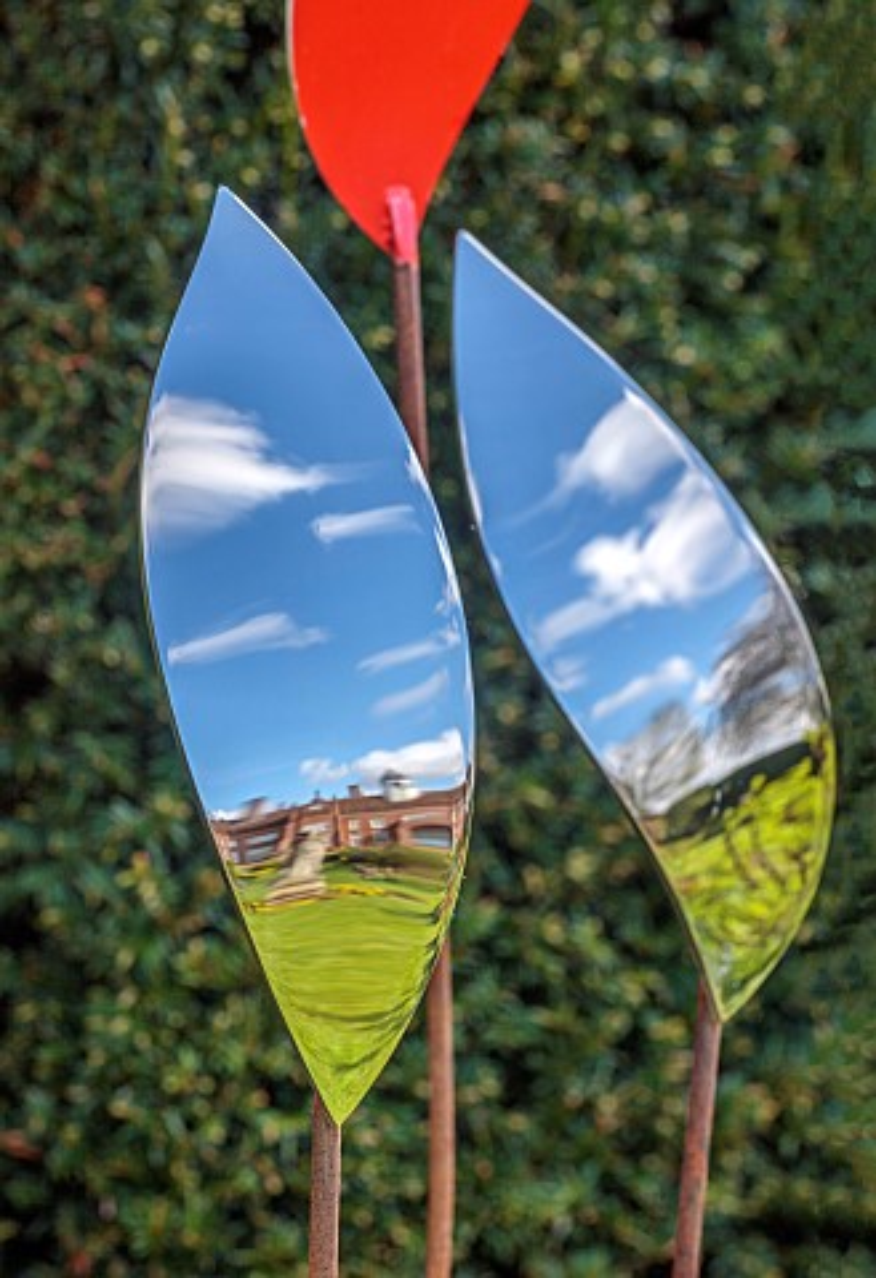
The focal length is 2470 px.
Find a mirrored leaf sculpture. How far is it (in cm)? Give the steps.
Location: (310, 648)
Edge pixels: (238, 201), (374, 1079)
Apparent span = √((374 - 238)² + (1079 - 201)²) = 888 px
Physical span ≈ 39.0 cm
Depth = focal length × physical span / apparent span = 2470 × 39.0 / 888 = 108.5 cm
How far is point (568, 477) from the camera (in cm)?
131.3
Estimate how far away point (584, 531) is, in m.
1.319
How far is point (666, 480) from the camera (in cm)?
131.6
